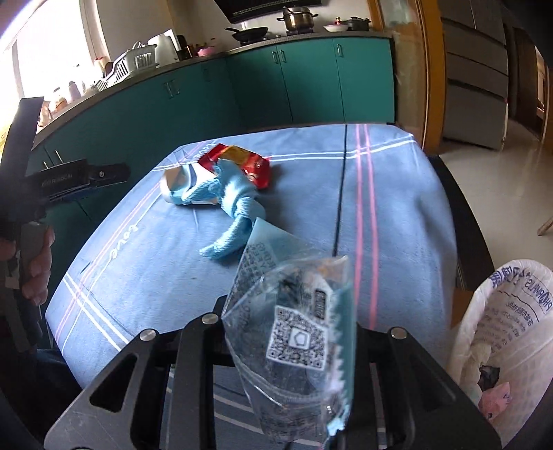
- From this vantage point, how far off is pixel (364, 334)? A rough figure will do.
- 72 mm.
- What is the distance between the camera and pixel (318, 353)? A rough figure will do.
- 65 mm.
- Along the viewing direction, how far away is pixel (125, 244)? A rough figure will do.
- 255 mm.
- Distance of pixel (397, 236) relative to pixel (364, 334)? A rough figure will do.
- 129 mm.
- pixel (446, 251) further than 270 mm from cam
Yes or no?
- No.
